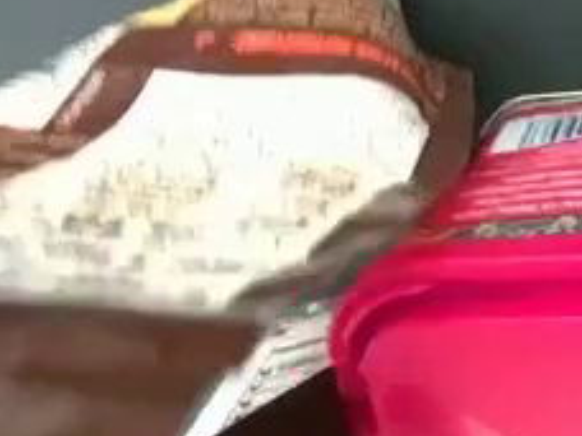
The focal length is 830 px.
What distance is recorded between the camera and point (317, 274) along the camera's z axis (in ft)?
0.278

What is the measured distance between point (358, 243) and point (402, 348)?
0.047ft

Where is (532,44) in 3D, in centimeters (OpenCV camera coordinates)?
(4.2, -3.0, 14.1)

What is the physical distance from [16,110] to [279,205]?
0.131 ft

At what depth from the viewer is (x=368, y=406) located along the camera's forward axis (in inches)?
3.20

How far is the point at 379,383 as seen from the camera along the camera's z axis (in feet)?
0.261

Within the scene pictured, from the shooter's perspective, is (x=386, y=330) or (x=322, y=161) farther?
(x=322, y=161)

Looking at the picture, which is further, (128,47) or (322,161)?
(128,47)

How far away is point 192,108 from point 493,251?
4.7cm

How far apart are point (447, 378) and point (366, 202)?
0.077 ft

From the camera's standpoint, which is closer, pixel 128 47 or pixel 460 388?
pixel 460 388

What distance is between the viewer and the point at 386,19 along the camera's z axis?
0.126 metres

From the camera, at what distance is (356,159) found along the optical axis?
0.097 meters

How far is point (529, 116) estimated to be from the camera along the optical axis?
13.0cm

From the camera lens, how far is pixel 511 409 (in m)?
0.075

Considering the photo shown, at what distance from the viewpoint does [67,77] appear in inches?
4.66

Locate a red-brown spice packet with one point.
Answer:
(72, 233)

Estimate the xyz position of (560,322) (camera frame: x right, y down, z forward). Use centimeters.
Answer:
(2.4, 0.9, 7.0)
